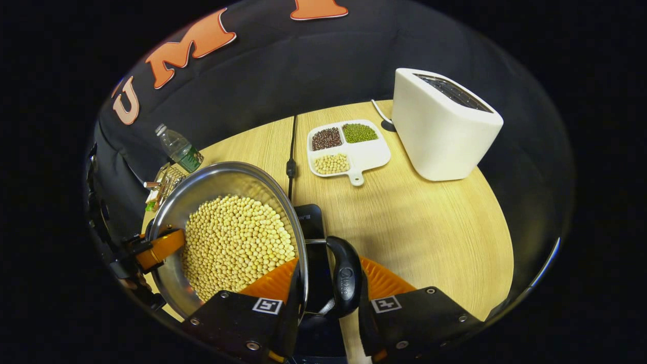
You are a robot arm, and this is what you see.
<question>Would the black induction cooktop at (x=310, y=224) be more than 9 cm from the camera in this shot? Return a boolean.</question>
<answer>true</answer>
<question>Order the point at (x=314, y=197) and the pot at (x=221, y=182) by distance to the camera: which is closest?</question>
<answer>Between the point at (x=314, y=197) and the pot at (x=221, y=182), the one that comes first in depth is the pot at (x=221, y=182).</answer>
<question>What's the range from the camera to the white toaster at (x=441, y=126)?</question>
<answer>In this image, the depth of the white toaster at (x=441, y=126) is roughly 16.2 cm.</answer>
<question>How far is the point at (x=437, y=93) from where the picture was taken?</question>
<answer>From the lens, the point at (x=437, y=93) is about 15.2 cm away.</answer>
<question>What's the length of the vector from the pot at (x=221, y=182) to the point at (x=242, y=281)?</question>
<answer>As the crow flies, the pot at (x=221, y=182) to the point at (x=242, y=281) is 15.2 cm.</answer>
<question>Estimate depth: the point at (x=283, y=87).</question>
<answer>In camera coordinates, the point at (x=283, y=87) has a depth of 44.0 cm.</answer>
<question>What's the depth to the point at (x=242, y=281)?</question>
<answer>Relative to the camera, the point at (x=242, y=281) sits at a depth of 14.0 cm.</answer>
